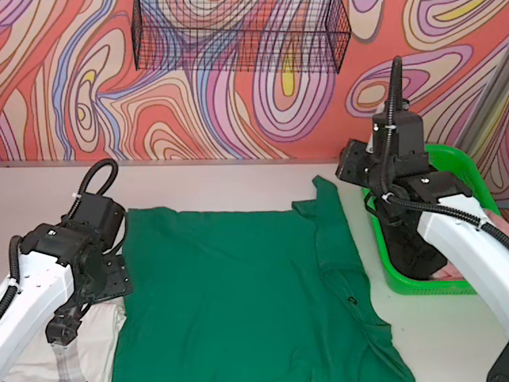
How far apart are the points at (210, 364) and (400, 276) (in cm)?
39.0
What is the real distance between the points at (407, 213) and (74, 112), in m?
0.816
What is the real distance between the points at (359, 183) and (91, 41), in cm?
62.2
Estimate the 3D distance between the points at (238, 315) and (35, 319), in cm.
50.8
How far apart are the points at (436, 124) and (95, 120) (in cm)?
83.1
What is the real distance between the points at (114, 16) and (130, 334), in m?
0.628
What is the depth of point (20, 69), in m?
1.080
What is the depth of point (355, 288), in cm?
100.4
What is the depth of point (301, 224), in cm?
112.4
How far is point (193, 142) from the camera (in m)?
1.250
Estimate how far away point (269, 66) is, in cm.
110.0
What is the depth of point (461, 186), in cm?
62.1
